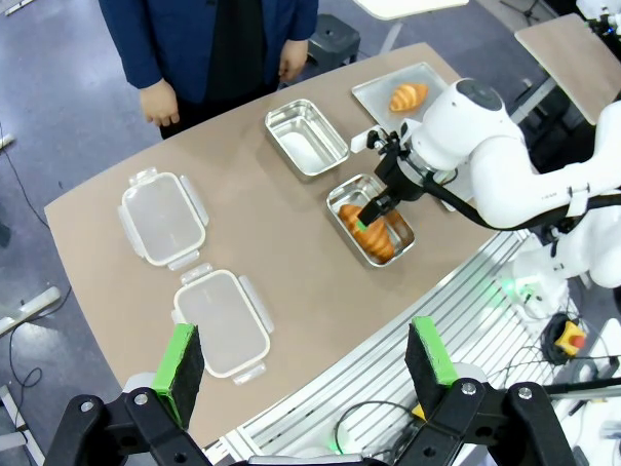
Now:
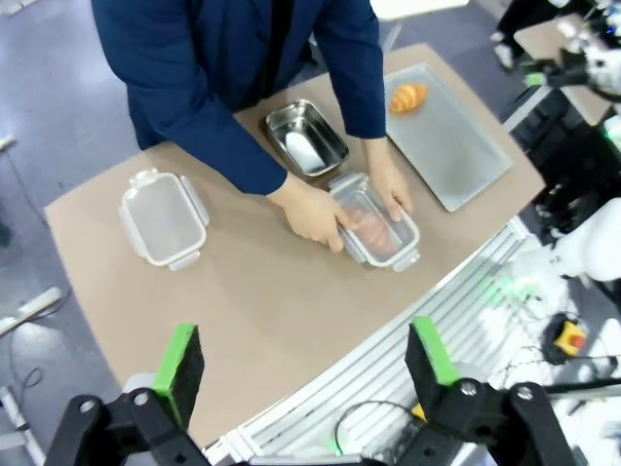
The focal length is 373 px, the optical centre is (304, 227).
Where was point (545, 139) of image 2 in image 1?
[545, 138]
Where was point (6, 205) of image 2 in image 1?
[6, 205]
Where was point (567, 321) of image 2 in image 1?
[568, 321]
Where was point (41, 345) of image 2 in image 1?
[40, 345]
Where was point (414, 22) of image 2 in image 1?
[414, 21]
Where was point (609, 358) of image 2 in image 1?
[609, 358]
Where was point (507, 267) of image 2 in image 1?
[508, 267]
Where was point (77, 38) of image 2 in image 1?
[77, 38]
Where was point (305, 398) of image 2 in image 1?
[305, 399]
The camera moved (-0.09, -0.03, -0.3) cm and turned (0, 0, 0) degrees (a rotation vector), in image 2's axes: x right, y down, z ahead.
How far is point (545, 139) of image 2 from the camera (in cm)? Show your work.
Match in image 1: (545, 138)
Lens distortion: too large to triangulate
Estimated depth ≈ 219.2 cm
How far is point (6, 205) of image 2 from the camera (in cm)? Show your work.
Match in image 1: (6, 205)
Lens distortion: too large to triangulate
Estimated depth ≈ 149.9 cm
